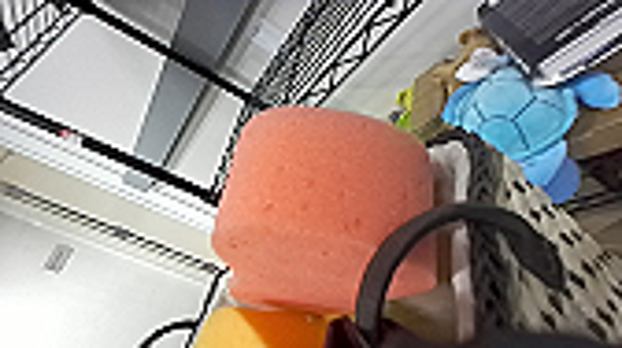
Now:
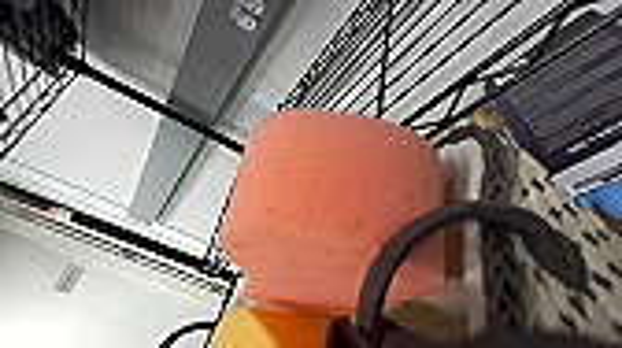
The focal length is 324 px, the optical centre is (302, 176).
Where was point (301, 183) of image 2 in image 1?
moved
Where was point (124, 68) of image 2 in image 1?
[129, 13]
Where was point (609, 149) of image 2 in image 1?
[590, 27]
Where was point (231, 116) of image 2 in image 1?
[234, 60]
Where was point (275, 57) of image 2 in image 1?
out of view
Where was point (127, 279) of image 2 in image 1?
[117, 259]
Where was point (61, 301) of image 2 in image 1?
[49, 282]
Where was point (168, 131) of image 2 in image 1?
[172, 75]
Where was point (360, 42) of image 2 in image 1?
out of view
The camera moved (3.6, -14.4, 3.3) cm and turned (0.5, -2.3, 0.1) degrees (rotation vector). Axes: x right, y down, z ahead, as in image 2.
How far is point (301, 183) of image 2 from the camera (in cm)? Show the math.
Same point in image 1: it moved, so can't triangulate
Depth by eye: about 12.6 cm
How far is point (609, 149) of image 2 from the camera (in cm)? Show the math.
Same point in image 1: (590, 27)
Lens distortion: small
Without the rotation = (590, 27) rotated by (-0.5, 2.3, -0.1) degrees = (613, 24)
Disparity in y = 24 - 149 = -125 px
Pixels from centre = 24 - 176 = -152 px
Depth = (focal length * move down - pixels from centre * move ahead) / disparity = (324 * (-14.4) - (-152) * 3.3) / (-125) = (-4665.6 - (-501.6)) / (-125) = -4164 / (-125) = 33.3 cm
